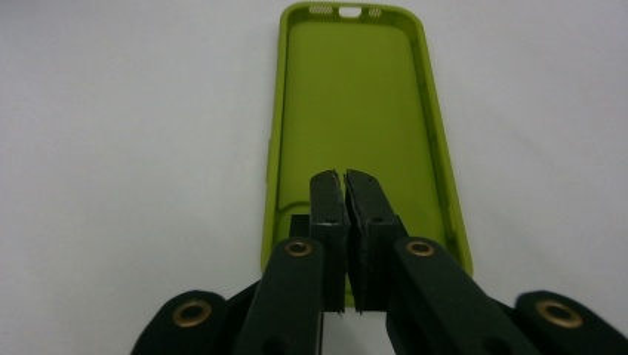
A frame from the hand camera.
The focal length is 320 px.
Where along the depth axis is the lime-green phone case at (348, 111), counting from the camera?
15.5 centimetres
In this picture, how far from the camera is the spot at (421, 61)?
16.8 centimetres
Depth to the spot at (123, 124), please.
14.5 centimetres
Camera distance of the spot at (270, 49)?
17.1 centimetres
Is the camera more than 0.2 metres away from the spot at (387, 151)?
nope
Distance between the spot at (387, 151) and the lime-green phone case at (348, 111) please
2.7 centimetres
